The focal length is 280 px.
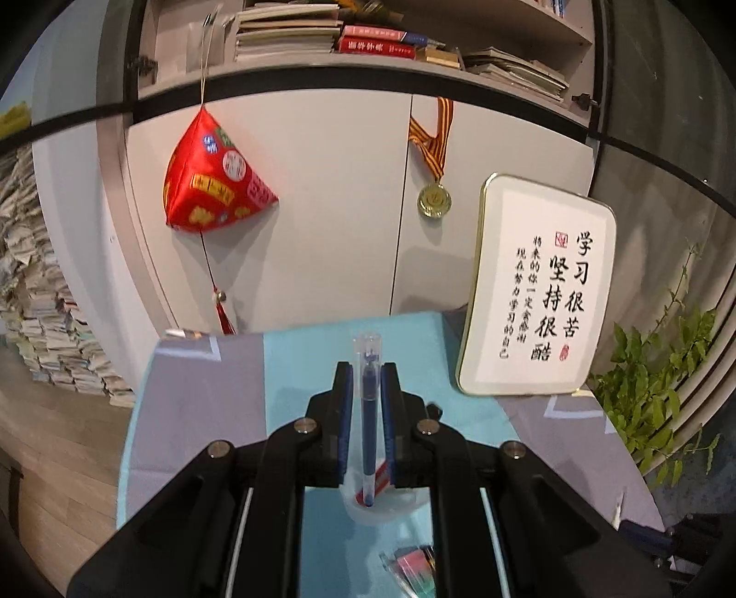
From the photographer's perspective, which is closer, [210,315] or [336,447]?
[336,447]

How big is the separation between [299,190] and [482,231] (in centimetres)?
32.6

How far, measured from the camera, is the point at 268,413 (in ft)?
0.865

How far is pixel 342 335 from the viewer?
1.195ft

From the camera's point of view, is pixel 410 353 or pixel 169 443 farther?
pixel 410 353

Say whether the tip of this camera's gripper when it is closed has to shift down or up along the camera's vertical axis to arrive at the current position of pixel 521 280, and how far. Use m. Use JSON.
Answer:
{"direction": "up", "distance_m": 0.055}

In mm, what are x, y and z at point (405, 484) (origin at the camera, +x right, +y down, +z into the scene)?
(10, 50, 65)

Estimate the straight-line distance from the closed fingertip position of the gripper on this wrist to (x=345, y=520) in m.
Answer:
0.162

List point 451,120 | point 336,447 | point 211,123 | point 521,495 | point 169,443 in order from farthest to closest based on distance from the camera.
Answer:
point 451,120, point 211,123, point 169,443, point 336,447, point 521,495

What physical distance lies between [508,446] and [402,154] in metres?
0.483

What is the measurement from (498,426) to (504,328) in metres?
0.108

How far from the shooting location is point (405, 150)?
44.2 cm

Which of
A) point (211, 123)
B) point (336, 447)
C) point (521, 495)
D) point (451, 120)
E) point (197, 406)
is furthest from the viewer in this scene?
point (451, 120)

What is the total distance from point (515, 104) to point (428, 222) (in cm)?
33.4

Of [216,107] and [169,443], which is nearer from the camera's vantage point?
[169,443]

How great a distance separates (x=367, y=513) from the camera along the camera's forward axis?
189mm

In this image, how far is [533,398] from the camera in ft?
0.941

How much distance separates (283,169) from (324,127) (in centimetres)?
9.8

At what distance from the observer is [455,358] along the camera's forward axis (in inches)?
13.38

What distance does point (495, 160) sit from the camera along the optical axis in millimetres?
476

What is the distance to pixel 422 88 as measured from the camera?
0.386 m

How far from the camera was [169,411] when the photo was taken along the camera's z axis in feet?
0.789

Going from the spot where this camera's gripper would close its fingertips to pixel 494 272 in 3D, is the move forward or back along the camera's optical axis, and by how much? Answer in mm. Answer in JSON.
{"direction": "forward", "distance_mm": 131}

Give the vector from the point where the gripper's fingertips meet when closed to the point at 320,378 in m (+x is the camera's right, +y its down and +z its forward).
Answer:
(-0.055, 0.053, 0.176)

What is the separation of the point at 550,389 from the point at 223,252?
58.1cm

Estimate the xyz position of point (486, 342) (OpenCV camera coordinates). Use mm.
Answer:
(123, 45, 278)

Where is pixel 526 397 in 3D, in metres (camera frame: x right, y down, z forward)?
(0.189, 0.117, 0.288)
